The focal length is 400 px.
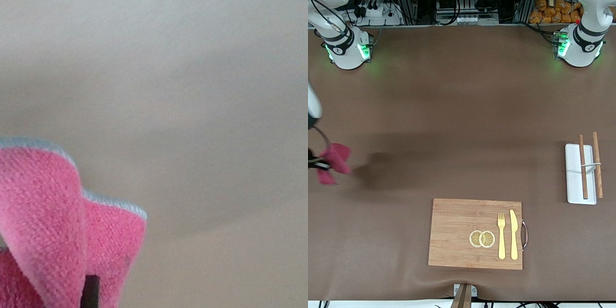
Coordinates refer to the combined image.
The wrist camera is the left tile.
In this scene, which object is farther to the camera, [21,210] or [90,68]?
[90,68]

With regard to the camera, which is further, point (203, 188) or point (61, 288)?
point (203, 188)

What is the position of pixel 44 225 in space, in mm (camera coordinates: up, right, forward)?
(-26, -39, 138)

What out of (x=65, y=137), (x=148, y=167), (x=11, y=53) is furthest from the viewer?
(x=148, y=167)

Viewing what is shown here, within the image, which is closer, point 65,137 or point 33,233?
point 33,233

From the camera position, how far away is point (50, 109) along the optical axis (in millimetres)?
321

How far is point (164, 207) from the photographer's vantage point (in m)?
0.367

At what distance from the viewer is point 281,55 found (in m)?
0.348

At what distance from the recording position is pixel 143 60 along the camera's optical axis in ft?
1.068

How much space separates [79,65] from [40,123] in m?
0.058

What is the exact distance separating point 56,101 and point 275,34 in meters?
0.191

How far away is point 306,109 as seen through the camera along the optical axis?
0.367 m

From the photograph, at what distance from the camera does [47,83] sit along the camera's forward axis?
315mm

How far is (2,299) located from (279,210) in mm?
295

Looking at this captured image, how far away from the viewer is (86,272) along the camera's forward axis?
0.176 meters

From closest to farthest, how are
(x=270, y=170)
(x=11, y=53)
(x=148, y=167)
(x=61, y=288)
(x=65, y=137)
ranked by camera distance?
(x=61, y=288), (x=11, y=53), (x=65, y=137), (x=148, y=167), (x=270, y=170)

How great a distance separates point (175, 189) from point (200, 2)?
16.1cm

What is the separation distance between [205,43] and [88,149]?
13.2 centimetres

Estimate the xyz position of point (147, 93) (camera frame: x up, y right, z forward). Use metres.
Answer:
(0.051, -0.006, 0.334)

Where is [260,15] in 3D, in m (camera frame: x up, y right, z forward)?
(0.114, 0.086, 0.335)

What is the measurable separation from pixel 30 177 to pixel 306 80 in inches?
11.27

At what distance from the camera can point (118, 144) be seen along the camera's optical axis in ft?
1.119

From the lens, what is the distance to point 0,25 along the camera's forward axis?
29.5 cm
